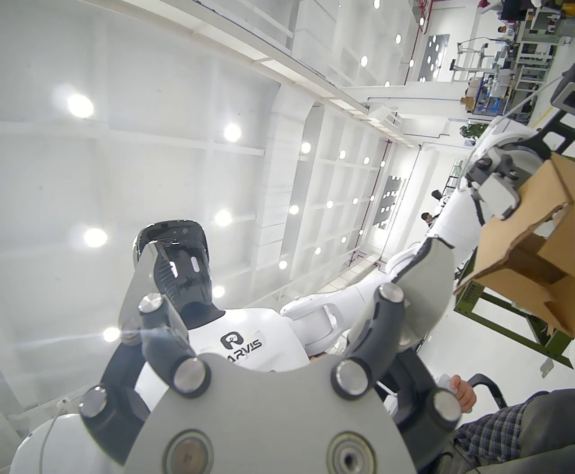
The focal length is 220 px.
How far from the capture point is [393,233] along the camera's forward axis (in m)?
5.933

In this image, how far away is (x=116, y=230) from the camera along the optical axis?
3134 millimetres

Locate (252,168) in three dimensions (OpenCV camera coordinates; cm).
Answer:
(-59.8, -113.3, 430.1)

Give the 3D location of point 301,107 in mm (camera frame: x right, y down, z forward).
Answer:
(369, -2305, 4199)

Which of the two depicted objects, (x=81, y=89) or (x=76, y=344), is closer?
(x=81, y=89)

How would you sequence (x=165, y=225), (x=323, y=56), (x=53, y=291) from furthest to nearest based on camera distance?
1. (x=323, y=56)
2. (x=53, y=291)
3. (x=165, y=225)

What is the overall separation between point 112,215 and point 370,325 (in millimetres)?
3899

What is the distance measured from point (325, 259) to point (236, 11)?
226.05 inches

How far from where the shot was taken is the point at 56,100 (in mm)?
2224

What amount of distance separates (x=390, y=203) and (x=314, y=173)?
2.784m

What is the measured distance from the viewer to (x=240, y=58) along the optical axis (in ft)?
10.979

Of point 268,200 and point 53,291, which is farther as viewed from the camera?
point 268,200

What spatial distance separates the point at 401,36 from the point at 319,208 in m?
4.610

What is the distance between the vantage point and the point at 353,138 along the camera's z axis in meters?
5.380

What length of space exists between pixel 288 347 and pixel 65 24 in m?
3.786

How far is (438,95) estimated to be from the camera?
3604 mm

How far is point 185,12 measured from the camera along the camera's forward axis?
240.9 centimetres

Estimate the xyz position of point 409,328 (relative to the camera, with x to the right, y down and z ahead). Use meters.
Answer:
(0.046, 0.038, 0.074)

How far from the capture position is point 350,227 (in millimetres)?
6599

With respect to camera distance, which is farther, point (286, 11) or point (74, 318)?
point (286, 11)

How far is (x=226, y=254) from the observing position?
14.914 feet

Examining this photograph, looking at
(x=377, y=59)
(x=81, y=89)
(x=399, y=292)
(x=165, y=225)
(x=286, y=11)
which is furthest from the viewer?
(x=377, y=59)

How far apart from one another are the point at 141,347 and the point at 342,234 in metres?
6.675
